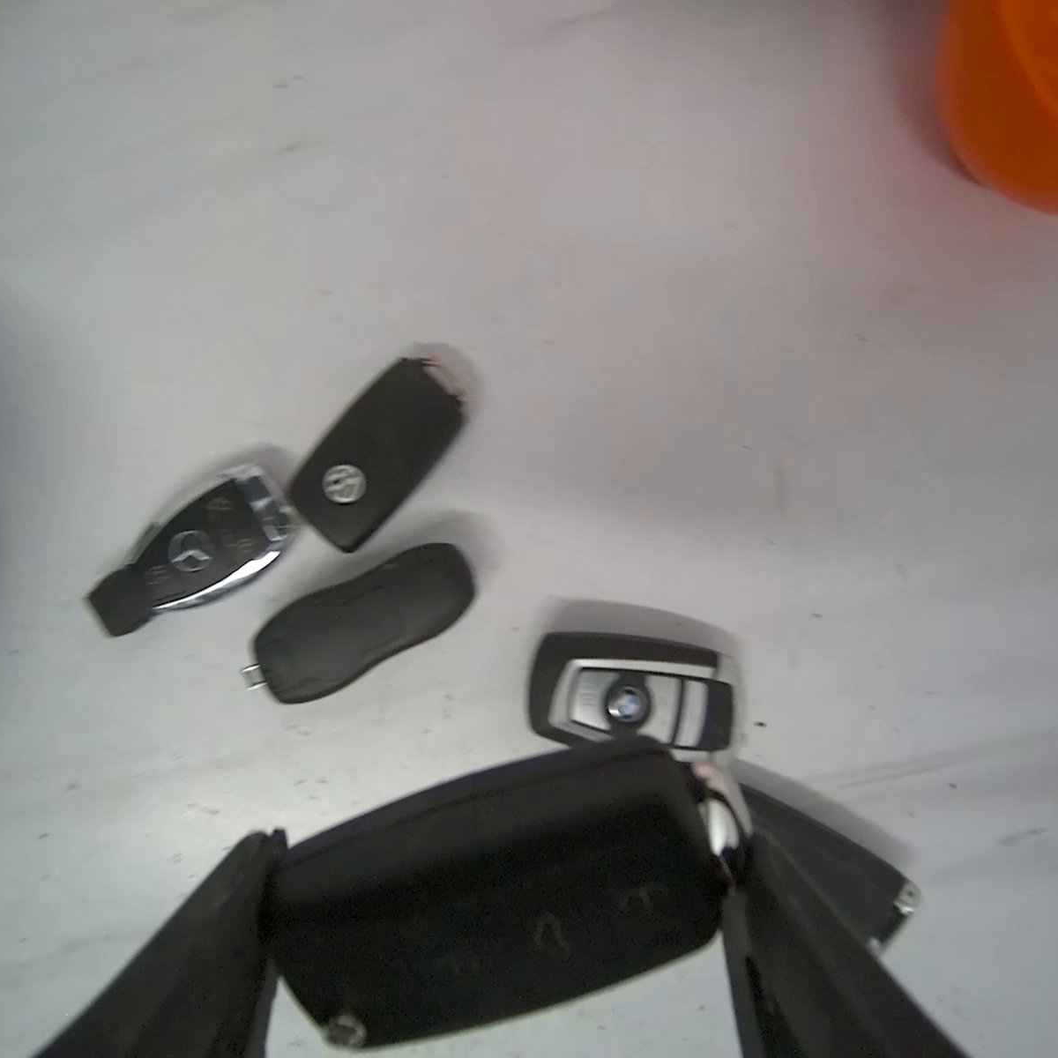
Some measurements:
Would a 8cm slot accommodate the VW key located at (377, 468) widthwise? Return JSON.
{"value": true}
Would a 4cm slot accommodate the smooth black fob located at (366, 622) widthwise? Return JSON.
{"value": true}
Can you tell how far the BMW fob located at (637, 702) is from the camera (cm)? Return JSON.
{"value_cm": 19.7}
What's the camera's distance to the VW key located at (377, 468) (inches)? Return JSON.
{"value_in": 7.9}
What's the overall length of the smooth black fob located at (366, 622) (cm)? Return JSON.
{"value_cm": 7.7}
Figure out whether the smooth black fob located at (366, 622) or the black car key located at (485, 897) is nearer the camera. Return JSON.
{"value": "black car key"}
